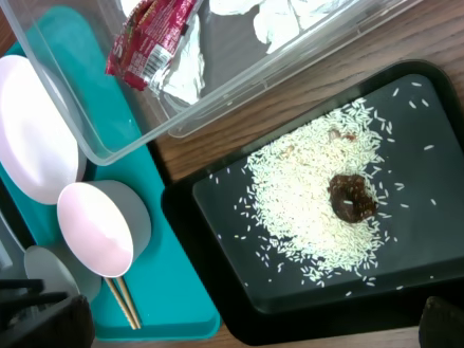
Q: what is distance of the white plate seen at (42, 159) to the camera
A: I'd estimate 461 millimetres.
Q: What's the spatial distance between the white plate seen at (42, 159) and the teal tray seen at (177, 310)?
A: Estimated: 272 millimetres.
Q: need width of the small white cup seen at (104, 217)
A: Maybe 115 millimetres.
